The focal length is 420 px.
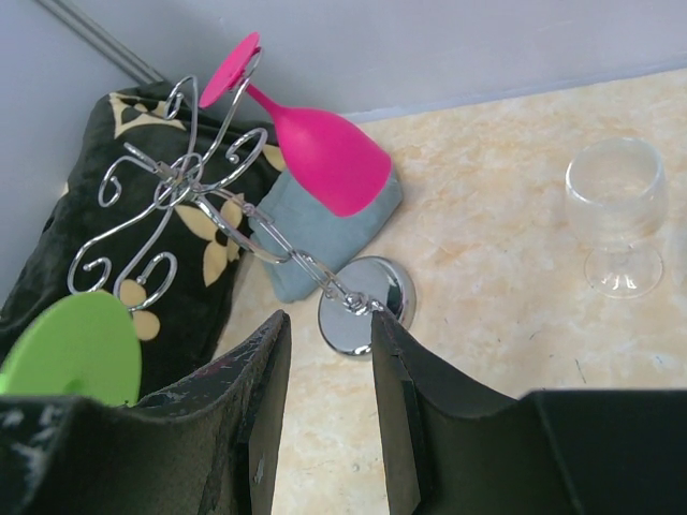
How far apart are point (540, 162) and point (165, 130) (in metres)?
0.575

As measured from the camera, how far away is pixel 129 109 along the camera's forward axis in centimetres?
69.6

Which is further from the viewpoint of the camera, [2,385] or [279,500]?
[279,500]

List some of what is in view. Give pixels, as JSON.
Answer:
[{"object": "silver wire rack", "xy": [370, 302]}, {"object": "clear glass", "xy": [614, 215]}, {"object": "pink glass", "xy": [322, 156]}]

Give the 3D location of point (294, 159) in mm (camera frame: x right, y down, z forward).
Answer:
(-43, -91, 375)

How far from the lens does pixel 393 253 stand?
600 mm

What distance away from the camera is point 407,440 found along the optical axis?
3.05 inches

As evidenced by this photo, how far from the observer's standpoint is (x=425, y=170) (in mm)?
632

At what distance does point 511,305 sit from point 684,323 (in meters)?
0.155

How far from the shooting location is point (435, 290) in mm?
540

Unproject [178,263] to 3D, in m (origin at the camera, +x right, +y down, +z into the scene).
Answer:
(-0.261, 0.004, 0.665)

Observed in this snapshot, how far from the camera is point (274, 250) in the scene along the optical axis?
2.296 feet

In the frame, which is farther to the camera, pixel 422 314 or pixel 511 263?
pixel 422 314

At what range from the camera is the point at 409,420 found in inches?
2.97

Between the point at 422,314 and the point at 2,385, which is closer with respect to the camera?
the point at 2,385

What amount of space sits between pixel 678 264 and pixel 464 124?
1.108 ft

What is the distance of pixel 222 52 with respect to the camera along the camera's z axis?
72.9 cm

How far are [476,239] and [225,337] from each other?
44.4 centimetres
